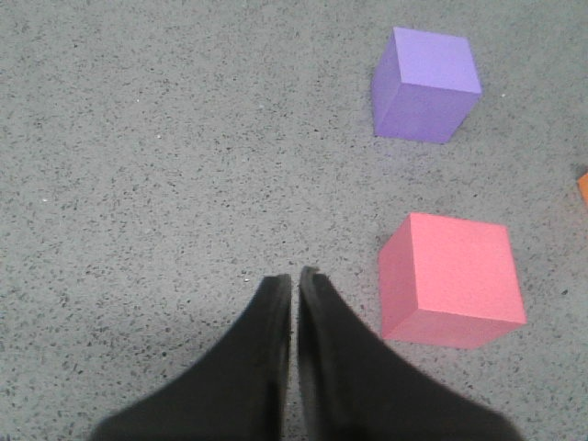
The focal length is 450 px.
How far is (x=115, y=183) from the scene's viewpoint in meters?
0.308

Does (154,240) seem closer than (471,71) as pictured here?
Yes

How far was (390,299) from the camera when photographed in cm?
27.4

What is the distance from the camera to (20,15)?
0.377m

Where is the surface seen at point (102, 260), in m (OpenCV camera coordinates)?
(-0.118, 0.037, 0.279)

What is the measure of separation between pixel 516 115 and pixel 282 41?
22.3 cm

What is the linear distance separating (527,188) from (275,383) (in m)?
0.343

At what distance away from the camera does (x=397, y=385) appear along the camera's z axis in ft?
0.221

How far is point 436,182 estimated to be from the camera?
1.161 feet

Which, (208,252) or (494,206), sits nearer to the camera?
(208,252)

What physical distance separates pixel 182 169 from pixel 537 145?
0.301 metres

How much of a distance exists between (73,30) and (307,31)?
202mm

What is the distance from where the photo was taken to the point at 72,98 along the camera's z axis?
34.0 cm

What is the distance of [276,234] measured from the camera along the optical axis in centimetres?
30.7

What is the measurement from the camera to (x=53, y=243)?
28.0 cm

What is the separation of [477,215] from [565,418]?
0.141 meters

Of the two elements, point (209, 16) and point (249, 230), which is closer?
point (249, 230)

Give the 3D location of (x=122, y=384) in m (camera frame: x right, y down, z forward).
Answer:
(-0.093, 0.100, 0.245)

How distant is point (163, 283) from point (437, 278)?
0.162m

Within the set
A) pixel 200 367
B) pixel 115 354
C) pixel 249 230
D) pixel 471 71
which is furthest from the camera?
pixel 471 71

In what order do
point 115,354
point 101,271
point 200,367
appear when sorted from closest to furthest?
1. point 200,367
2. point 115,354
3. point 101,271

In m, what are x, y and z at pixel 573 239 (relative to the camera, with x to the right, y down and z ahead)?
(0.213, 0.030, 0.347)

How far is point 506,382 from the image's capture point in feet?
0.917
